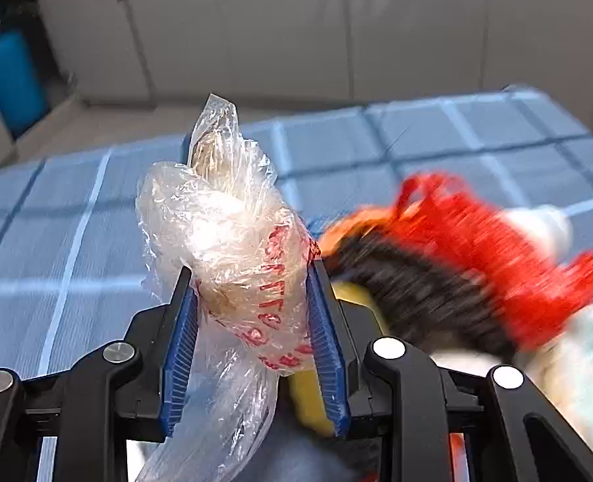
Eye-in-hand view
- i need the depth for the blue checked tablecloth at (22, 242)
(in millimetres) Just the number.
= 358
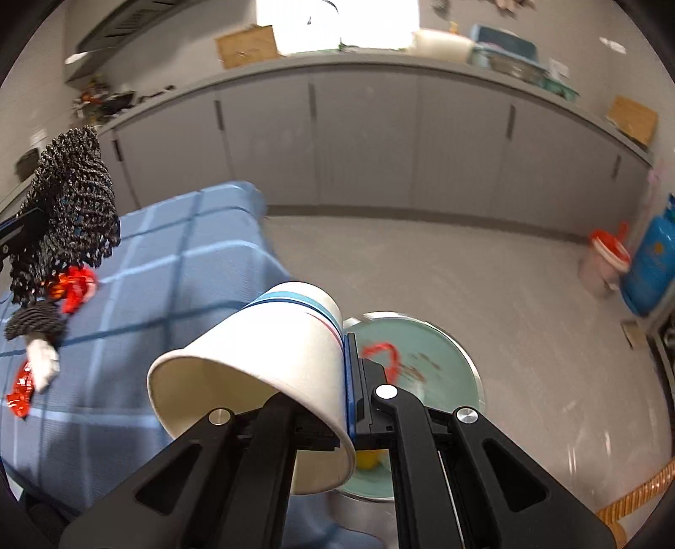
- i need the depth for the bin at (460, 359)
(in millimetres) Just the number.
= 278
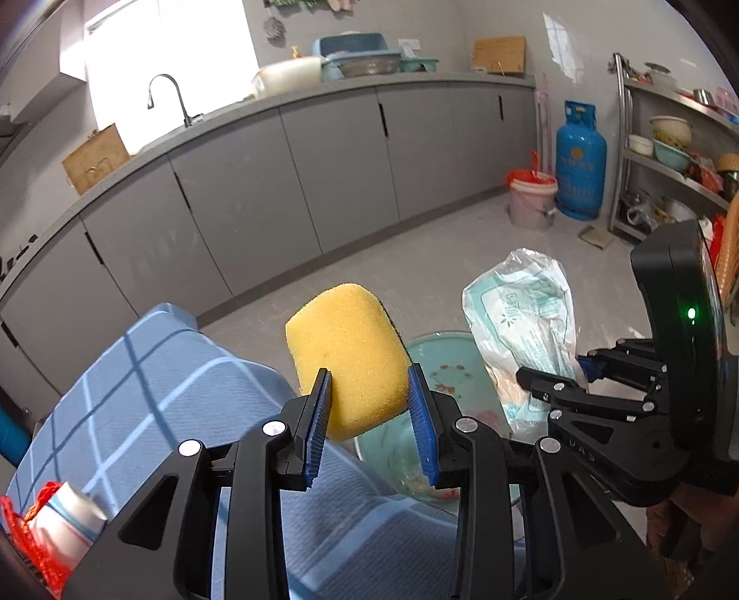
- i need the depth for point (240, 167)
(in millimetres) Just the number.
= 861
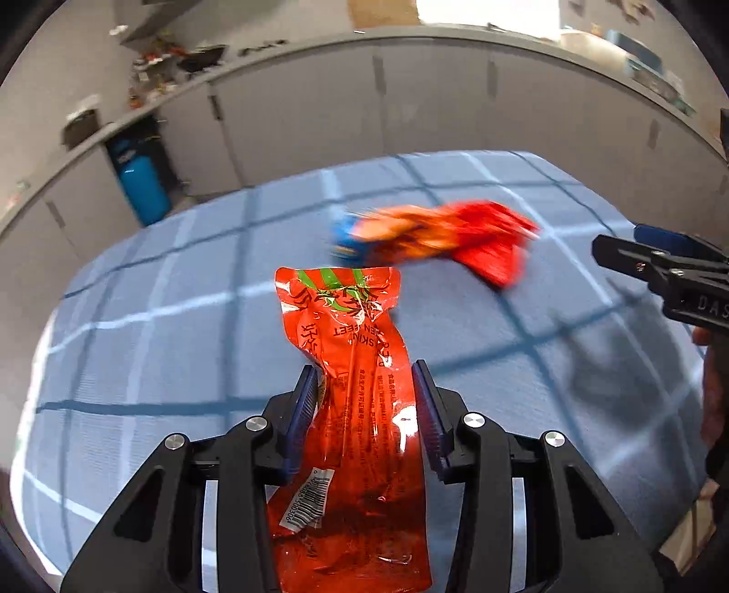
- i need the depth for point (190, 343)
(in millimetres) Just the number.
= 202
